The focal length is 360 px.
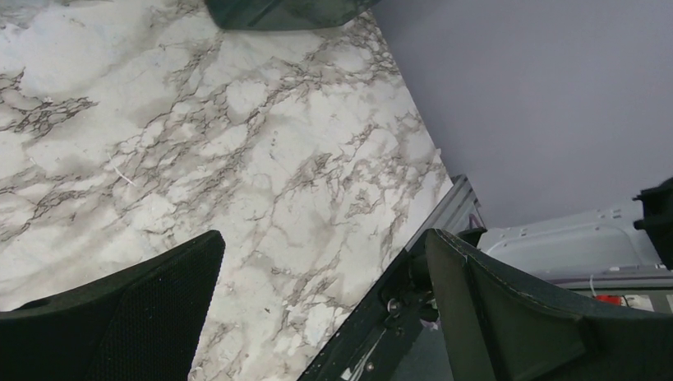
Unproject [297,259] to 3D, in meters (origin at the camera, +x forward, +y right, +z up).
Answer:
(0.471, -0.051, -0.091)

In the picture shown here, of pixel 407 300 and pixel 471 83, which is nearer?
pixel 407 300

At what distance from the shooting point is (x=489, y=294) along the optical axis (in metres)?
0.089

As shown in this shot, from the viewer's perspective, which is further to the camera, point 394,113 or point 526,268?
point 394,113

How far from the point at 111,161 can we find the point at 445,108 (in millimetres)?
639

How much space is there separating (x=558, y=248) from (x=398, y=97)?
415 mm

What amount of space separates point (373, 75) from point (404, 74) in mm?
137

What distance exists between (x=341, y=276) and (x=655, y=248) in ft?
1.192

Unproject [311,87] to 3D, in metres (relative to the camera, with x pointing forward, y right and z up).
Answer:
(0.558, -0.038, 0.160)

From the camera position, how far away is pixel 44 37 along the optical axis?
0.333 metres

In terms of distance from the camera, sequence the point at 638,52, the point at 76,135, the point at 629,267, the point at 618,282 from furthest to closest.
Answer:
the point at 618,282, the point at 638,52, the point at 629,267, the point at 76,135

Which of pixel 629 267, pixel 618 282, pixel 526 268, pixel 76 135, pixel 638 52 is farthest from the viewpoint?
pixel 618 282

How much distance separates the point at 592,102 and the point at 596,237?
0.337 metres

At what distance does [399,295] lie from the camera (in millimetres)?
581

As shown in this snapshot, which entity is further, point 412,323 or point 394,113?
point 394,113

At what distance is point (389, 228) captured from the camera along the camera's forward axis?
61.1cm

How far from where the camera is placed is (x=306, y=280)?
47.3 centimetres

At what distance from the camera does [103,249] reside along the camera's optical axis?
328 mm

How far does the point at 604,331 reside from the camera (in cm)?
5.1

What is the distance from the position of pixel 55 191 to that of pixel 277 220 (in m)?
0.230

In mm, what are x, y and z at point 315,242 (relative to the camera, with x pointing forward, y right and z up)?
(497, -30, -72)

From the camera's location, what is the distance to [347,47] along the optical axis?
0.641 m

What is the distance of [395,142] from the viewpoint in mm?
678
